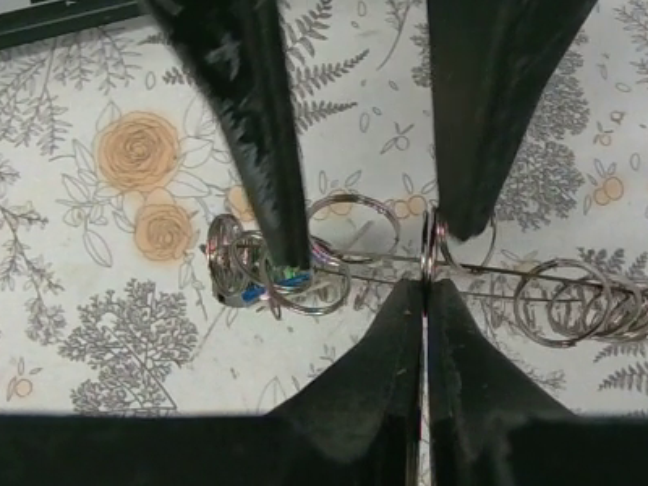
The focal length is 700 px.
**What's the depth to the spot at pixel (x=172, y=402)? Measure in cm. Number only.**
32.8

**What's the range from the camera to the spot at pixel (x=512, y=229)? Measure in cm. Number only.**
32.5

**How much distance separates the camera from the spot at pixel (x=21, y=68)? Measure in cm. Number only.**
35.8

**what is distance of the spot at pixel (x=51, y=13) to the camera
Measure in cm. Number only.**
33.8

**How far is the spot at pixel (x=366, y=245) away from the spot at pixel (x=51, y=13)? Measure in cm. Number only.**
18.1

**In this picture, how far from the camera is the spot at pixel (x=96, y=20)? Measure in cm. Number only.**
34.2

